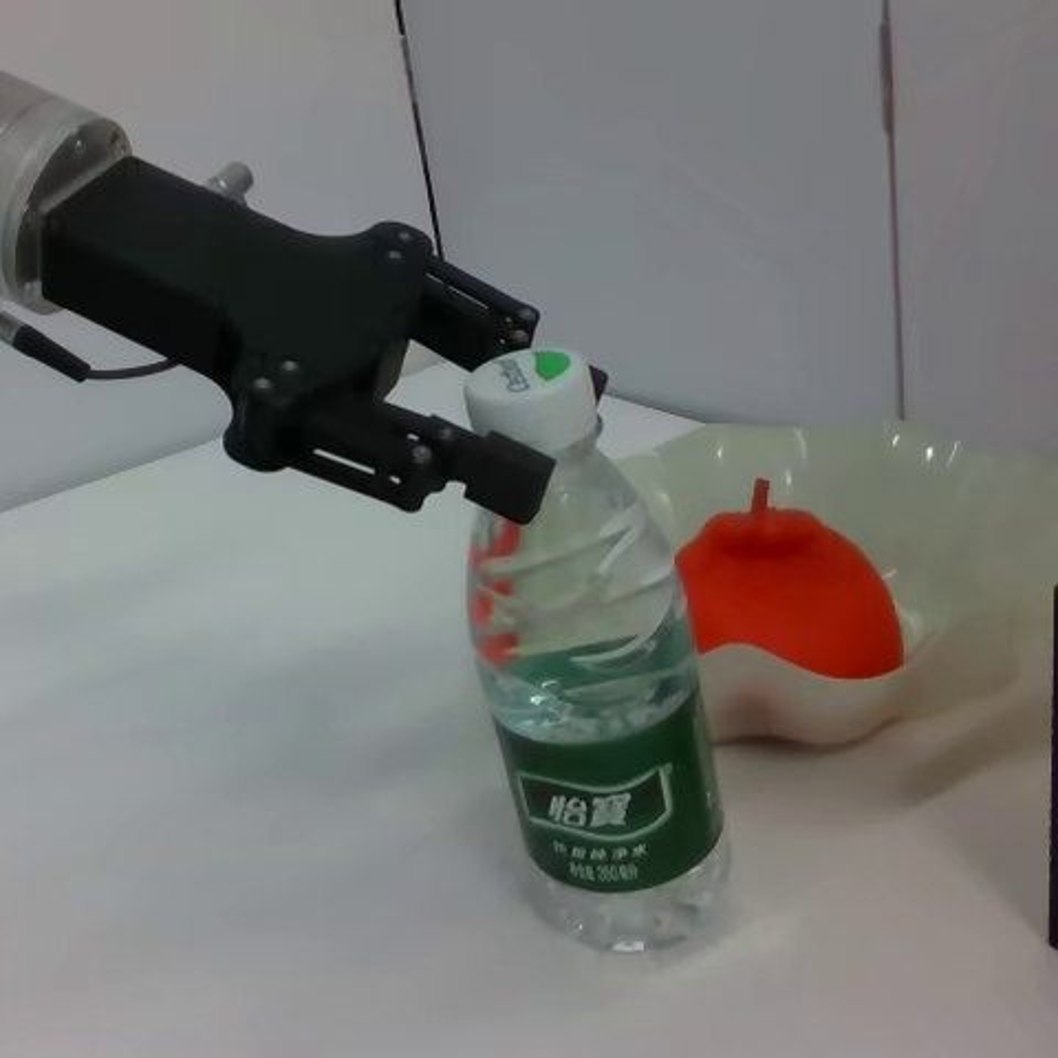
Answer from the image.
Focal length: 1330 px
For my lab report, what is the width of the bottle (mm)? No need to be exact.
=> 61
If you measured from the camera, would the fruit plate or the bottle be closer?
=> bottle
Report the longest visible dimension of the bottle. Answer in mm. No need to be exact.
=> 181
